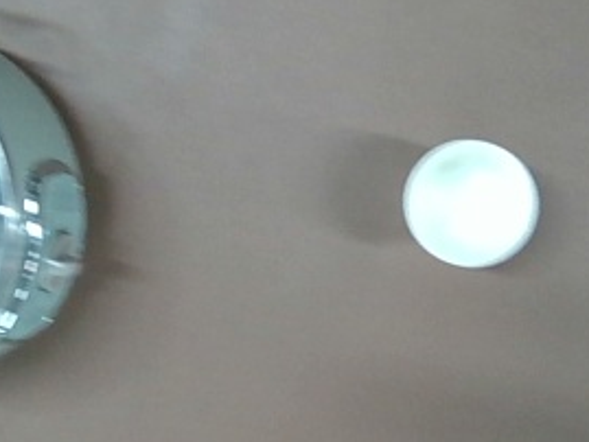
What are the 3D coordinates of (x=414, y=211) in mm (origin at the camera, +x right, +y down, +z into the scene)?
(75, -6, 531)

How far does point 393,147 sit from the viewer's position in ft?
1.994

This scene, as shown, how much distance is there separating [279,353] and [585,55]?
0.302m

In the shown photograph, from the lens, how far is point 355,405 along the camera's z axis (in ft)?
2.034

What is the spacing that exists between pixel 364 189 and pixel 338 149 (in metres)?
0.034

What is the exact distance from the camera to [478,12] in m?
0.597

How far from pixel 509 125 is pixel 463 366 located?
6.88 inches

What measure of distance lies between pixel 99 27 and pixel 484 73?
0.278 m

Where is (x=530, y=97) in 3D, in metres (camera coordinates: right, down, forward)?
(0.165, -0.086, 0.598)

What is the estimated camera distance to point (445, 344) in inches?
24.12

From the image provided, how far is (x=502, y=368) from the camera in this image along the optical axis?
24.05 inches

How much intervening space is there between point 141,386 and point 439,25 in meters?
0.340

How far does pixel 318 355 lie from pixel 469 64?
0.767ft

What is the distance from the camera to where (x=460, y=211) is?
538mm

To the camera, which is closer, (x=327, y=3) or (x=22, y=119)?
(x=22, y=119)

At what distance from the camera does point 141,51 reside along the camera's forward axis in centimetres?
61.6

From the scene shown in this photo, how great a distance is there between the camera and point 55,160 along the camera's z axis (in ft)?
1.797

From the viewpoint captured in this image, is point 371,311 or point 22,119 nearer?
point 22,119

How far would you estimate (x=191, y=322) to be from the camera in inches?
24.65

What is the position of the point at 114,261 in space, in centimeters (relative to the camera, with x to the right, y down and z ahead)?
(-13.3, 3.0, 62.8)
